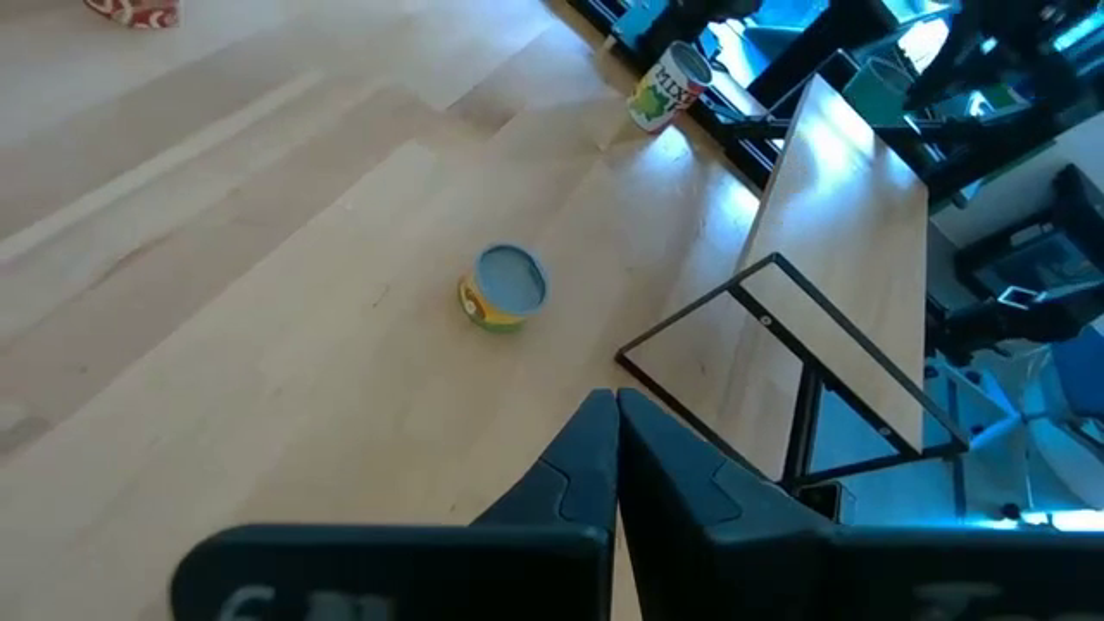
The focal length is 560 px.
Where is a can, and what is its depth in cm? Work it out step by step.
Pixel: (677, 78)
Endpoints: (649, 72), (688, 106)
Apparent size = sqrt((688 - 649)**2 + (106 - 72)**2) = 52 px
True size ~ 5.9 cm
Distance = focal length * true size / apparent size = 560 * 5.9 / 52 = 63.5 cm
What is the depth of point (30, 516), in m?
0.266
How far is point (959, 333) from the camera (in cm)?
81.6
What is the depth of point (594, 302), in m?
0.513
